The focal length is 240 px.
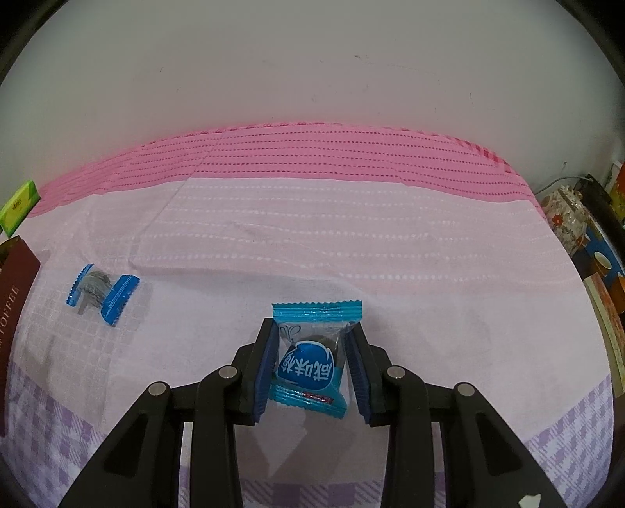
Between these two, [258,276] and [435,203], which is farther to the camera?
[435,203]

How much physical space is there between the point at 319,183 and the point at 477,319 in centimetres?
17.7

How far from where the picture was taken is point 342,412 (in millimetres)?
95

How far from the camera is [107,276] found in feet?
0.427

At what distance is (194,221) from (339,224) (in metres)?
0.119

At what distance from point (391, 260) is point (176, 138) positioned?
1.210 feet

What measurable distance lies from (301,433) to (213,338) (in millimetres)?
69

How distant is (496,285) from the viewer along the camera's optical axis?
14.8 cm

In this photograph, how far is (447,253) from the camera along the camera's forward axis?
0.167 m

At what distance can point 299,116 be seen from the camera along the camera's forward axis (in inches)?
12.13

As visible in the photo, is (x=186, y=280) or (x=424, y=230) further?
(x=424, y=230)

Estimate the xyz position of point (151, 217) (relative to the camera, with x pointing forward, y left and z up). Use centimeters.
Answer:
(18.9, 14.8, 4.5)

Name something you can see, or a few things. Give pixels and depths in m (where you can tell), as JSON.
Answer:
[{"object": "counter", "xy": [449, 274], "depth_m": 0.154}, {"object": "brown box", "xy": [13, 288]}, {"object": "light-blue candy packet", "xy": [313, 352], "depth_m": 0.096}]

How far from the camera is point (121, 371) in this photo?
0.102 m

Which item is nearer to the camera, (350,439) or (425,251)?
(350,439)

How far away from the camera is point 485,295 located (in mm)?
142

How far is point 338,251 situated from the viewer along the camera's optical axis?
0.165 m

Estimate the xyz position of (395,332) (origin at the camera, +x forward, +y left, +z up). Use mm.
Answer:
(127, -48, -38)
